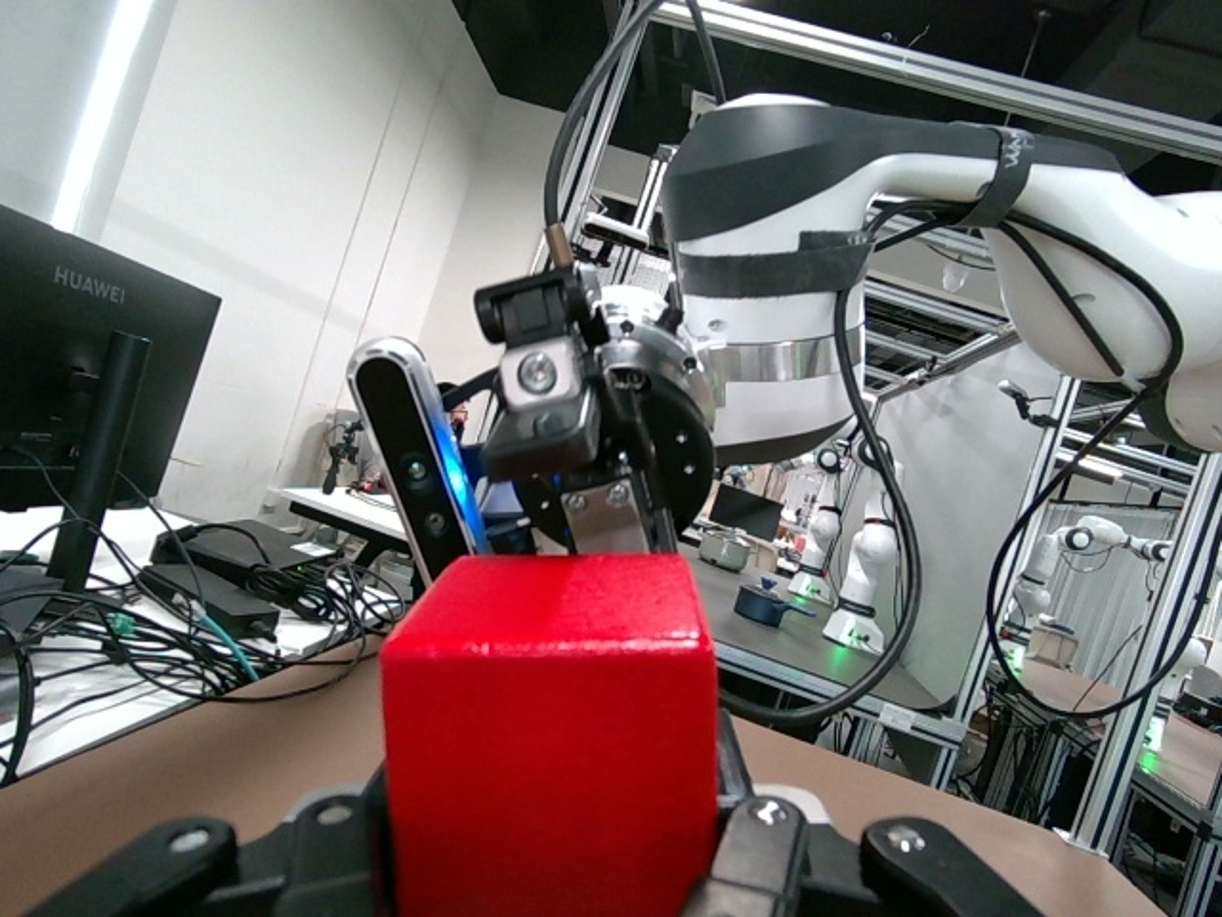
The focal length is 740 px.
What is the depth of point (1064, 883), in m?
1.022
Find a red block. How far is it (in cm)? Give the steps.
Pixel: (548, 682)
Edges: (387, 740), (715, 734)
Apparent size = √((715 - 387)² + (740 - 734)²) = 328 px
Actual size ≈ 5.1 cm
Distance from the camera = focal length · actual size / apparent size = 740 · 5.1 / 328 = 11.5 cm
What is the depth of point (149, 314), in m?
0.930
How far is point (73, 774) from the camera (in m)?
0.588
